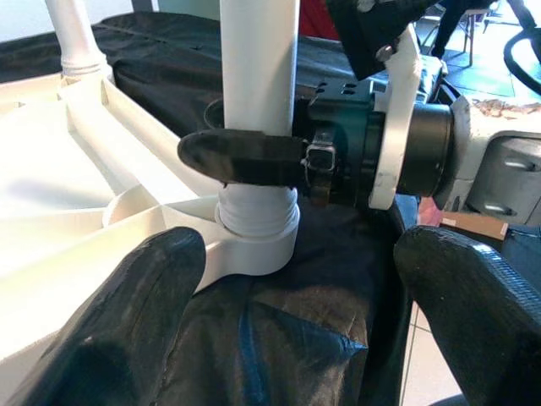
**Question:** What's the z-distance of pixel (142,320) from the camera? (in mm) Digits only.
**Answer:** 64

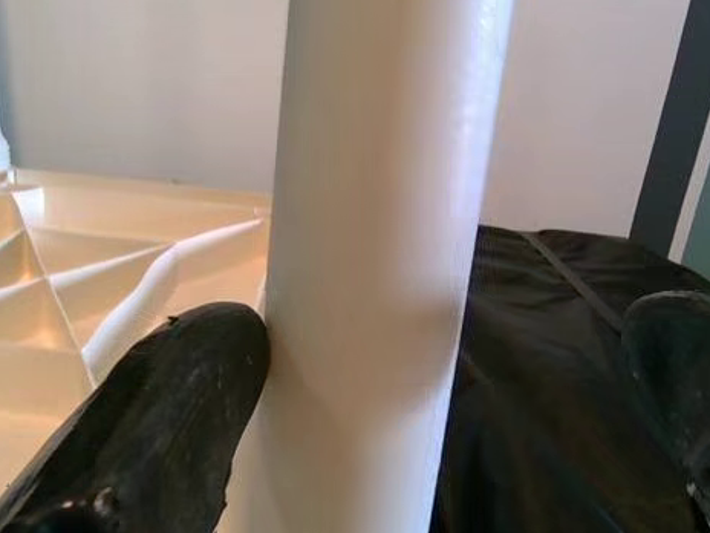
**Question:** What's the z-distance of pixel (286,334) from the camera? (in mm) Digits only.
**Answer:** 101

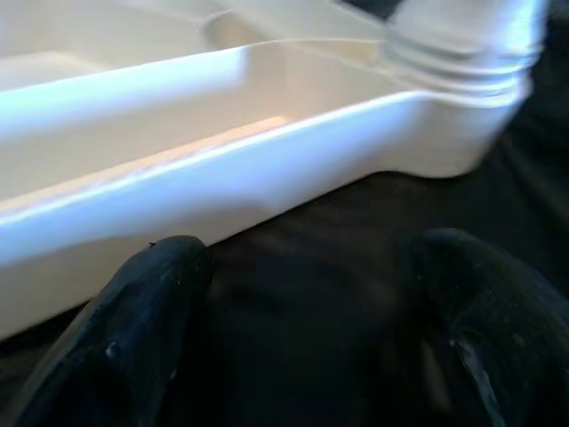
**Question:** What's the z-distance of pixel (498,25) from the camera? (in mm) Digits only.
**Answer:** 114

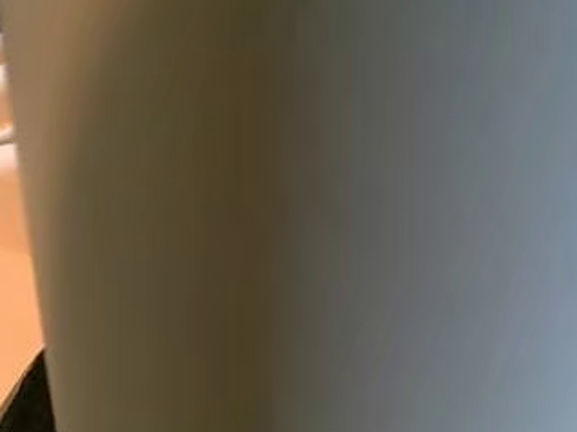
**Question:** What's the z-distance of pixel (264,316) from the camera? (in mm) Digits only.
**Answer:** 54

